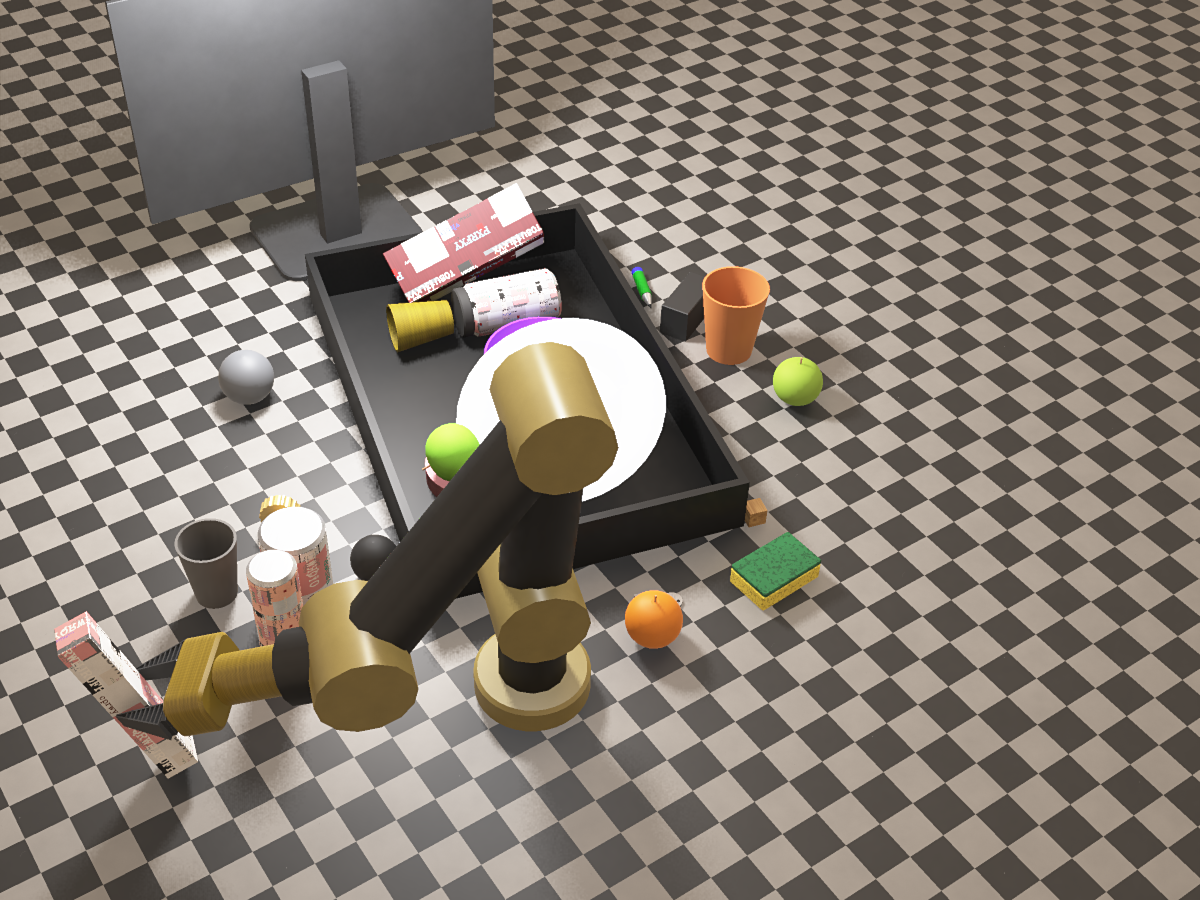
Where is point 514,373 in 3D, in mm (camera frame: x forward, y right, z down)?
(1415, -78, -70)

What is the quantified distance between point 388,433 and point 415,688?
1.973 ft

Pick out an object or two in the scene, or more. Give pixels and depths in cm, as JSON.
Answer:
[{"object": "box", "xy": [119, 688], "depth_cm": 149.7}, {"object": "jar", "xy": [505, 301], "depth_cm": 208.0}]

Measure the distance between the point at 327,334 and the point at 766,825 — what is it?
90.8 cm

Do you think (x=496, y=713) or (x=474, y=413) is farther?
(x=474, y=413)

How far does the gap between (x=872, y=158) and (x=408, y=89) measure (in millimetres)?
761

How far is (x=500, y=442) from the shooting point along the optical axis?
140.5 cm

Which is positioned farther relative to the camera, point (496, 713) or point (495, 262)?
point (495, 262)

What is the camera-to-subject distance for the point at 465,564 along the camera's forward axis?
1.42 meters

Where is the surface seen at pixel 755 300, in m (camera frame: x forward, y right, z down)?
(2.087, 0.209, -0.201)

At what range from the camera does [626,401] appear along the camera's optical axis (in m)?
1.92

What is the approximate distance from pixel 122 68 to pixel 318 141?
11.34 inches

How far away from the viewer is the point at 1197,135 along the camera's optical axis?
2555 millimetres

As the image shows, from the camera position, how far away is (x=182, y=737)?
5.161 feet

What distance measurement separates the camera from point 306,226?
228.2 cm

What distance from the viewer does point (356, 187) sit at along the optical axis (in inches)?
87.34

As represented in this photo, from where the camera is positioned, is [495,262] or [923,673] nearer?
[923,673]

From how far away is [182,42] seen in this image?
197.0cm
